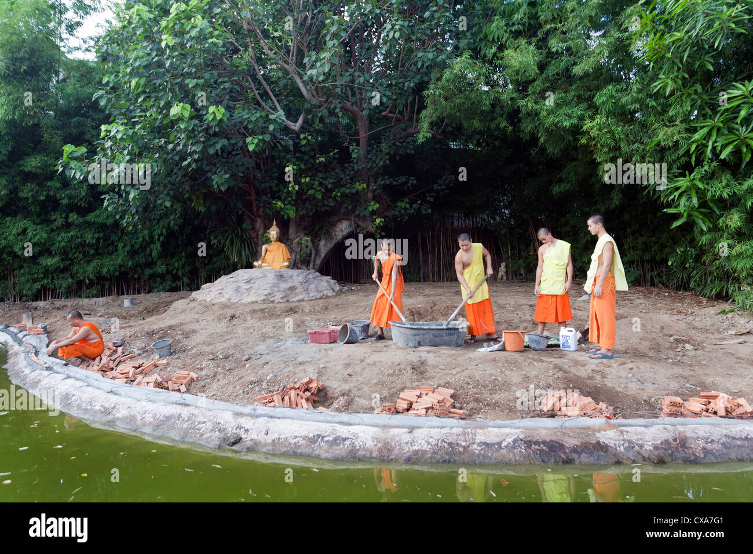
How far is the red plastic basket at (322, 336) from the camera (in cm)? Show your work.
Opposite edges: (308, 335), (338, 332)
Actual span ~ 35.8 cm
Apparent span = sqrt((338 - 308)**2 + (335 - 332)**2) = 30 px
Focal length ~ 460 px
Depth = focal length * actual span / apparent span = 460 * 35.8 / 30 = 548.9 cm
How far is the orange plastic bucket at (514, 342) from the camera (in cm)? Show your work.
Opposite edges: (503, 340), (524, 340)
Actual span ~ 20.5 cm
Apparent span = 524 - 503 = 21 px
Depth = focal length * actual span / apparent span = 460 * 20.5 / 21 = 449.0 cm
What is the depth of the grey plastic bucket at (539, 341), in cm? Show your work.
Opposite edges: (525, 336), (550, 336)
Actual span ~ 25.7 cm
Apparent span = 550 - 525 = 25 px
Depth = focal length * actual span / apparent span = 460 * 25.7 / 25 = 472.9 cm
